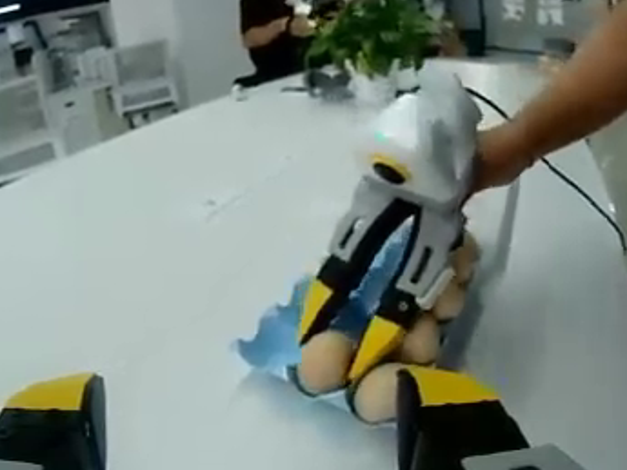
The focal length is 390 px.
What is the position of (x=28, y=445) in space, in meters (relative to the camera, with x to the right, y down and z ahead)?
(-0.056, 0.047, 0.056)

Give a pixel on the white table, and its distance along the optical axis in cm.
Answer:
(120, 278), 41.4 cm

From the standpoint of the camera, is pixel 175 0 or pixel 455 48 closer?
pixel 175 0

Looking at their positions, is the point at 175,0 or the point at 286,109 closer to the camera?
the point at 286,109

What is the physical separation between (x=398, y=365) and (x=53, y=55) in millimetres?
3597

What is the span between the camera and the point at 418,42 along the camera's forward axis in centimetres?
93.1

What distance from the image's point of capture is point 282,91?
1305mm

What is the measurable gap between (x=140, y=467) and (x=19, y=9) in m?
6.962

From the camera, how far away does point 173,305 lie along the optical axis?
1.233 feet

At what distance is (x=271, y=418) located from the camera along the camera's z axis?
0.870ft

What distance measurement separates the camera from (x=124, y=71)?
2434 mm

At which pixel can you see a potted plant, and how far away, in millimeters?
(377, 35), 903 millimeters

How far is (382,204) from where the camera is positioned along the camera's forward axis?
28.3cm

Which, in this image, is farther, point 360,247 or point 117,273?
point 117,273

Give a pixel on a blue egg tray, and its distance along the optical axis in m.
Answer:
[273,343], 0.305 m

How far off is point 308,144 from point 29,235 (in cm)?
56.0

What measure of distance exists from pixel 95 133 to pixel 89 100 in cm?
24.2

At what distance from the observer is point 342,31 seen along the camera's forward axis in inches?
37.56

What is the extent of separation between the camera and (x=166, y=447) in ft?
0.780

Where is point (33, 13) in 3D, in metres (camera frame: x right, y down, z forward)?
(-4.364, -3.533, 4.200)
